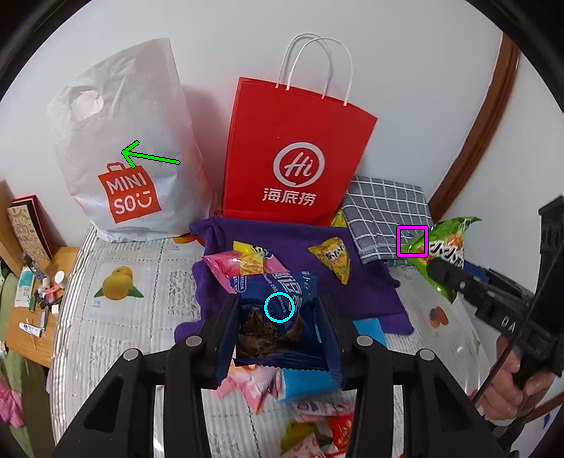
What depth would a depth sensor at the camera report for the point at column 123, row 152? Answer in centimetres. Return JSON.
{"value_cm": 20.3}
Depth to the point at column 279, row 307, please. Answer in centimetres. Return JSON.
{"value_cm": 10.7}
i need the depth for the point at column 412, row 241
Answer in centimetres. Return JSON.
{"value_cm": 16.0}
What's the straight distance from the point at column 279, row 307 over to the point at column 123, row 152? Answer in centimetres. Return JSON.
{"value_cm": 26.2}
